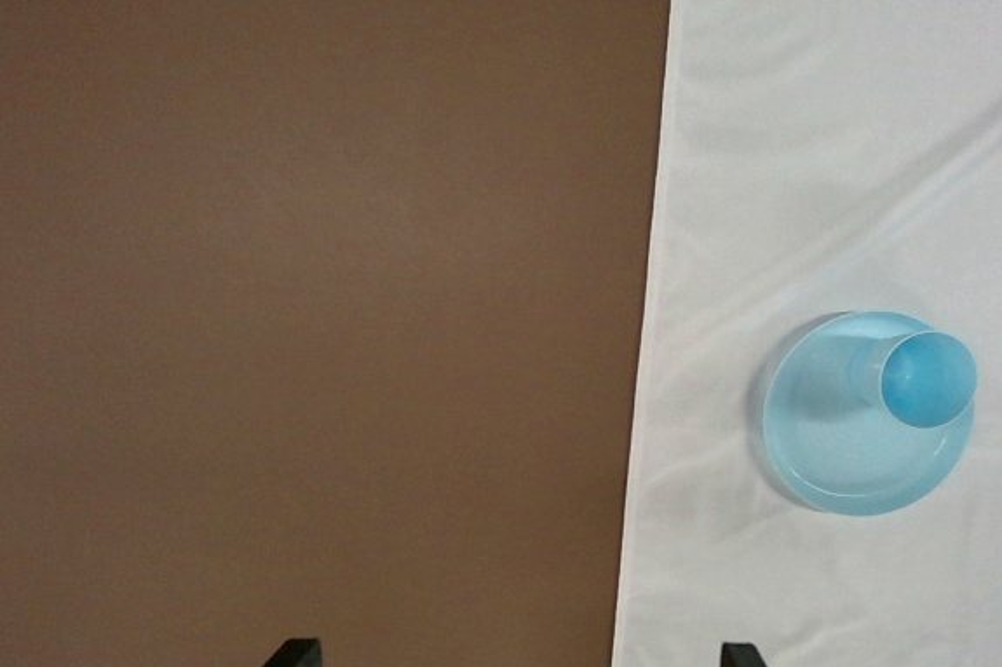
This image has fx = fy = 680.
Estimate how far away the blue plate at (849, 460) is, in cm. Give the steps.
Physical size: about 18.6 cm
Edges: (814, 327), (908, 504)
Size in the image = sqrt((908 - 814)^2 + (504 - 327)^2) = 200 px
Depth = focal length * physical size / size in the image = 680 * 18.6 / 200 = 63.2 cm
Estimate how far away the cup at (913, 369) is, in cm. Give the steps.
Physical size: about 7.4 cm
Edges: (913, 333), (913, 425)
Size in the image = 425 - 333 = 92 px
Depth = focal length * physical size / size in the image = 680 * 7.4 / 92 = 54.7 cm
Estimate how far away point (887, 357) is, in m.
0.518
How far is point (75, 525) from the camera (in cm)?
64.7
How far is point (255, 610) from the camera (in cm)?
66.0
